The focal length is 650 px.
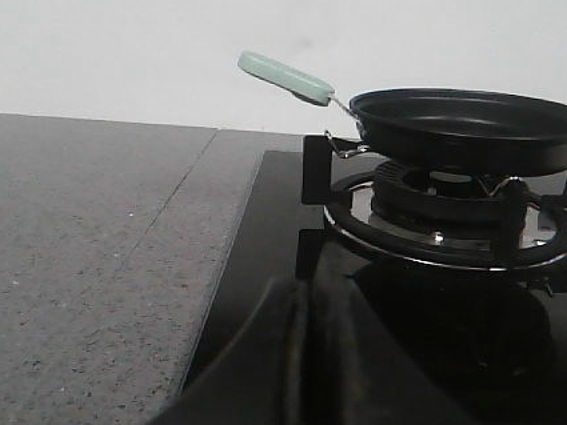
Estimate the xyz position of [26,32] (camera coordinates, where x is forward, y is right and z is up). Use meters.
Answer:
(0.723, -0.280, 0.197)

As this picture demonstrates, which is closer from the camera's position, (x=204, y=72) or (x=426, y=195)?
(x=426, y=195)

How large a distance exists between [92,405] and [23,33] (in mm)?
566

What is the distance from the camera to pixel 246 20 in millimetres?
703

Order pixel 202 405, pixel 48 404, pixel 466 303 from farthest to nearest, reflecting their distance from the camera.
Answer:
pixel 466 303
pixel 48 404
pixel 202 405

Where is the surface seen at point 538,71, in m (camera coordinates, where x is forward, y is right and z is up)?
(0.703, 0.281, 0.156)

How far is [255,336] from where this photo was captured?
99mm

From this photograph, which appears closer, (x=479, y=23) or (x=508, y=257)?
(x=508, y=257)

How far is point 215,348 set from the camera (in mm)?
309

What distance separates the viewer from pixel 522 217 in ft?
1.217

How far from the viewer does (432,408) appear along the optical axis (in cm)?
7.6

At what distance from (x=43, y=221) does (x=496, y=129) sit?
33.2cm

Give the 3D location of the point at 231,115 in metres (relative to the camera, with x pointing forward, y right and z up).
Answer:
(0.744, -0.059, 0.111)

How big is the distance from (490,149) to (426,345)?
124 millimetres

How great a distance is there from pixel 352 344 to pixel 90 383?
8.67 inches

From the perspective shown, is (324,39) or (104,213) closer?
(104,213)

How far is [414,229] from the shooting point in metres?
0.427

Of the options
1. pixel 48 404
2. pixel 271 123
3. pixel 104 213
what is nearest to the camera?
pixel 48 404

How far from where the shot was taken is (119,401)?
27.6 cm

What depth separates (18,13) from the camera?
71.6cm

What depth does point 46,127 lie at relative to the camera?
0.711 m

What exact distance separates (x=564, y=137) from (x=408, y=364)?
33.5cm

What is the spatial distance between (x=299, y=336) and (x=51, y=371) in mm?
222
